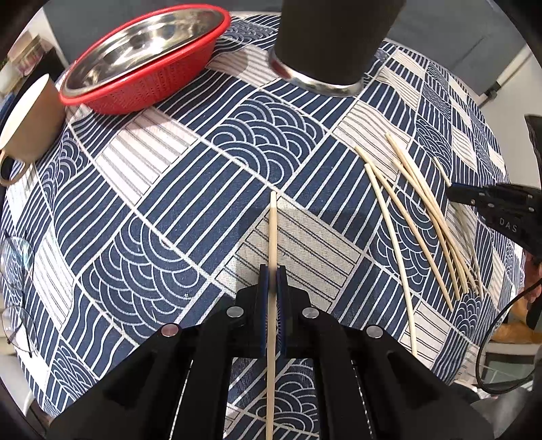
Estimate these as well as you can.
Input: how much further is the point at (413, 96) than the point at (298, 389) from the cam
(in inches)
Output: 4.0
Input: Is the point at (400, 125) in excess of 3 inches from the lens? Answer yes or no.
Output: yes
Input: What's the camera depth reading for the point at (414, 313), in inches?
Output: 5.3
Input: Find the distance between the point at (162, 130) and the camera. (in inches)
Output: 5.8
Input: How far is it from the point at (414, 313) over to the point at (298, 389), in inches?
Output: 4.5
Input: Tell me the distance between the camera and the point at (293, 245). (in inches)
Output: 5.4
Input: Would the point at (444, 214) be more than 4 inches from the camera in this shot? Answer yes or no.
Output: yes
